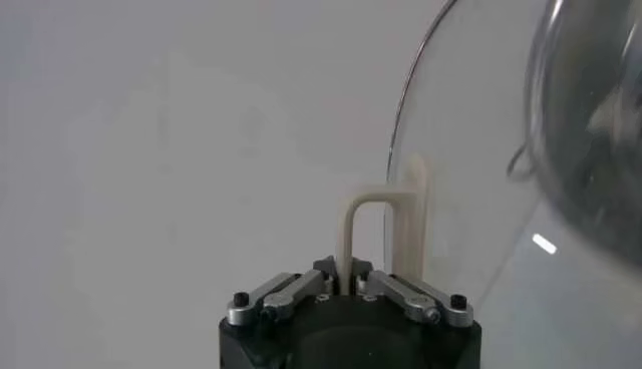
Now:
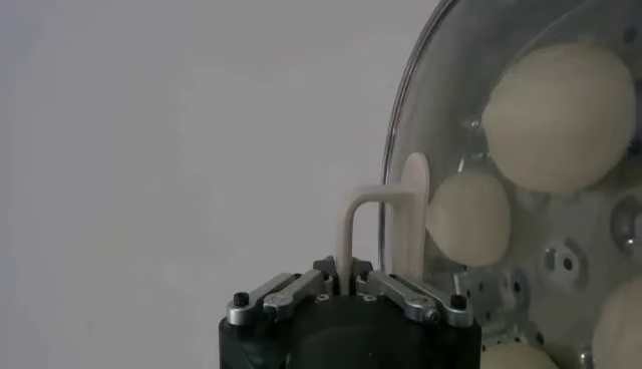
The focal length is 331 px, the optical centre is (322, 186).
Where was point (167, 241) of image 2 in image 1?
[259, 45]
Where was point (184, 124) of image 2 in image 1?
out of view
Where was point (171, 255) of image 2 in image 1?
[260, 63]
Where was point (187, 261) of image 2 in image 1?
[276, 73]
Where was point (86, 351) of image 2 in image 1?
[159, 155]
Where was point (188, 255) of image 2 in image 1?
[278, 66]
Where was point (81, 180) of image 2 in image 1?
out of view
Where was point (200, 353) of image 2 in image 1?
[268, 179]
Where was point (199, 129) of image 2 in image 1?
out of view
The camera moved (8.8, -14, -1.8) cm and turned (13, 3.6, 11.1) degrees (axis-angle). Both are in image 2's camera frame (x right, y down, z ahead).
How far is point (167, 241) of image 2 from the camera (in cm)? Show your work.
Same point in image 1: (259, 45)
Lens distortion: small
Corrected for the turn = (259, 45) rotated by (-13, -3.6, -11.1) degrees = (224, 141)
Parallax in y = 141 - 241 = -100 px
Pixels from centre = 141 - 186 = -45 px
Depth = (focal length * move down - pixels from centre * move ahead) / parallax = (331 * (-14) - (-45) * (-1.8)) / (-100) = (-4634 - 81) / (-100) = -4715 / (-100) = 47.1 cm
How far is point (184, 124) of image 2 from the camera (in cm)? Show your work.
Same point in image 1: out of view, so can't triangulate
Depth by eye ≈ 42.1 cm
